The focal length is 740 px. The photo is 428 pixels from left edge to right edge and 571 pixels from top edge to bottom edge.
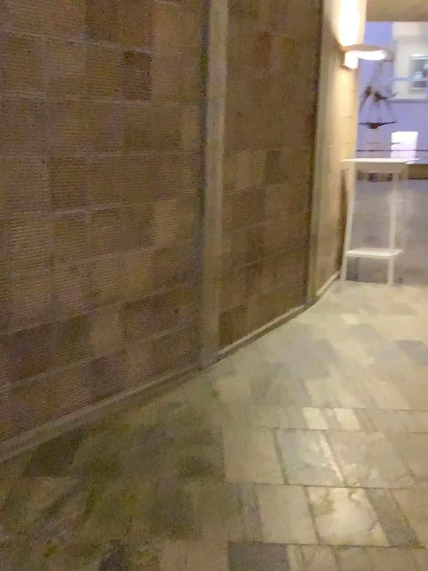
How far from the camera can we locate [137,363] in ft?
13.3

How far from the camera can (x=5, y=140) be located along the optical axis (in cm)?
306

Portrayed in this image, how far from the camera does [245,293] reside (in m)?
5.01

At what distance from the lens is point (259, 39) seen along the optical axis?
4738 mm

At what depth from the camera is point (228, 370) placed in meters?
4.51

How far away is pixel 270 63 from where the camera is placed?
4879 millimetres

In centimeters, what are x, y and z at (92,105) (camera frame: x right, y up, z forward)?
(-57, 85, 348)

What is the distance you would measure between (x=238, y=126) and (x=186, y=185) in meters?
0.70

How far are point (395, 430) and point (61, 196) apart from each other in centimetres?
197

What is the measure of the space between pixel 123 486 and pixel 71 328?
0.86 meters

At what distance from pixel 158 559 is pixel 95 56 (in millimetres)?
2241

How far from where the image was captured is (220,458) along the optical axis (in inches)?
132

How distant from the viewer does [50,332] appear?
11.3ft

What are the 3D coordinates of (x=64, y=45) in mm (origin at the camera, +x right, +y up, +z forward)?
(-665, 1064, 3274)

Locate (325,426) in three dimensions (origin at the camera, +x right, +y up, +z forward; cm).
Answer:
(56, -70, 373)

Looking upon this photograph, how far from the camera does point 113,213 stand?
371cm
